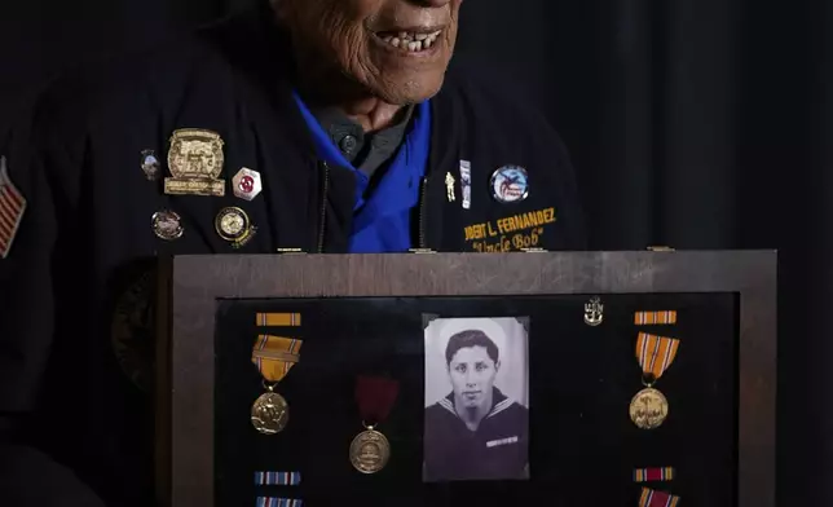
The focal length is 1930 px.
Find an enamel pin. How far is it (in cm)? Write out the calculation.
Pixel: (195, 163)
Edge pixels: (194, 194), (195, 129)
Span in pixels = √((195 - 194)² + (194 - 129)²) = 65 px
Real span ≈ 5.6 cm
Distance = focal length · real span / span in pixels = 1930 · 5.6 / 65 = 166.3 cm
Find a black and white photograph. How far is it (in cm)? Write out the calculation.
Pixel: (476, 400)
Edge pixels: (474, 480), (479, 318)
Span in pixels = √((479 - 474)² + (480 - 318)²) = 162 px
Real span ≈ 12.5 cm
Distance = focal length · real span / span in pixels = 1930 · 12.5 / 162 = 148.9 cm
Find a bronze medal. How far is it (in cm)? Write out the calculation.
Pixel: (652, 373)
Edge pixels: (646, 428), (657, 336)
Span in pixels = √((657 - 646)² + (428 - 336)²) = 93 px
Real span ≈ 7.3 cm
Distance = focal length · real span / span in pixels = 1930 · 7.3 / 93 = 151.5 cm
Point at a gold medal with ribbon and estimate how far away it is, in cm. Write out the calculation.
Pixel: (273, 374)
Edge pixels: (268, 433), (278, 336)
Span in pixels = √((278 - 268)² + (433 - 336)²) = 98 px
Real span ≈ 7.4 cm
Distance = focal length · real span / span in pixels = 1930 · 7.4 / 98 = 145.7 cm
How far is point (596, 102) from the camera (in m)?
2.03
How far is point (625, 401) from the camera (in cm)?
151.5
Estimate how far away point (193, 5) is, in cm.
189.1
